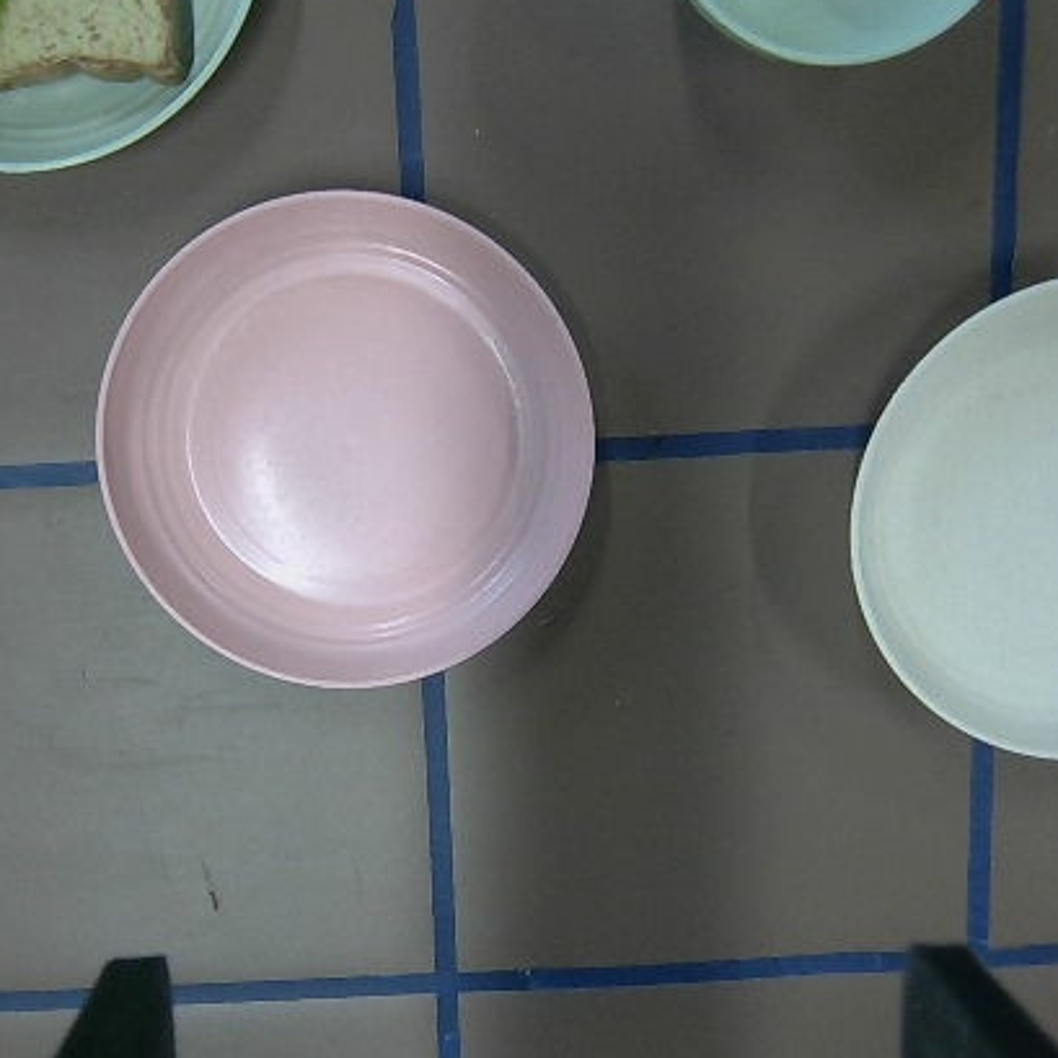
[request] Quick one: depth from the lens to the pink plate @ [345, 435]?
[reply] 50.7 cm
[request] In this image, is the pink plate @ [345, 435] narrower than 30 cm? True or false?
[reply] True
